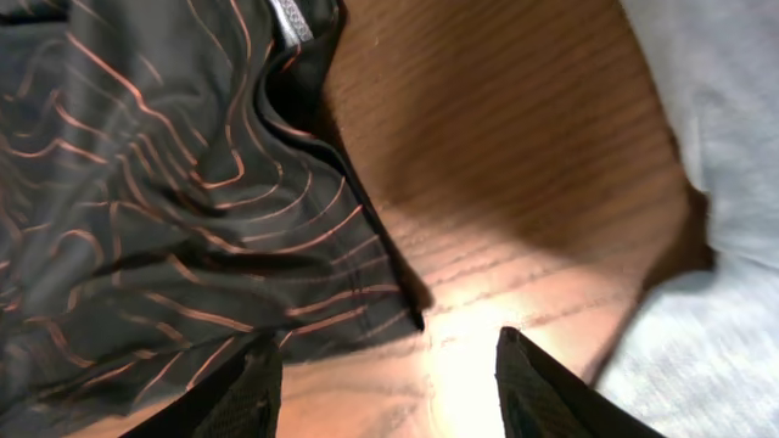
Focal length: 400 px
(1) For this frame, decide whether the end effector is aligned with the light blue garment near (690, 376) to within 50 millimeters.
Solution: No.
(2) Along the line the hand is pointing, how far ahead of the fingertips does the light blue garment near (690, 376) lie?
Solution: 12 millimeters.
